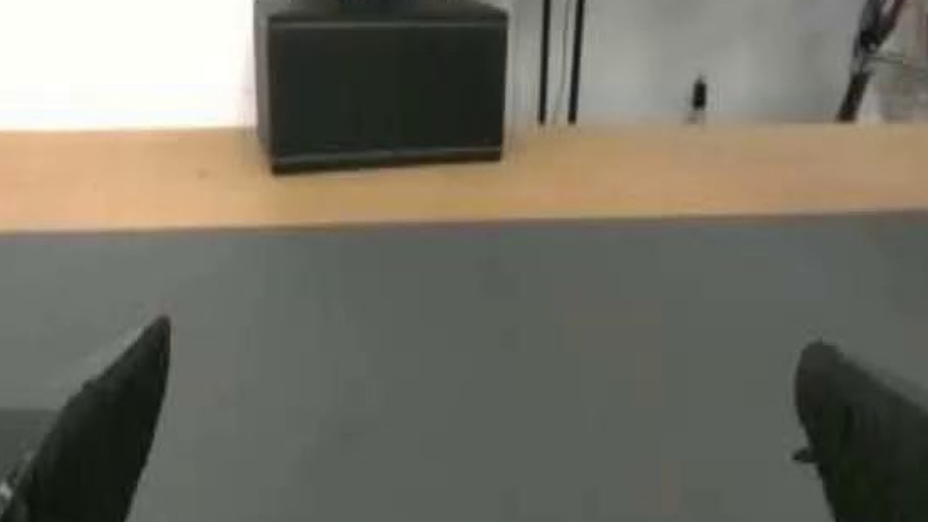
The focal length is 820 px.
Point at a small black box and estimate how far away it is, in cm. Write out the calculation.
Position in the image: (371, 83)
Edge pixels: (257, 84), (504, 84)
Size in the image = 504 - 257 = 247 px
True size ≈ 20.4 cm
Depth = focal length · true size / size in the image = 820 · 20.4 / 247 = 67.7 cm
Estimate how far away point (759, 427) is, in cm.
37.6
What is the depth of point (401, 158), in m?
0.69
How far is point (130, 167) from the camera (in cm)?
67.5
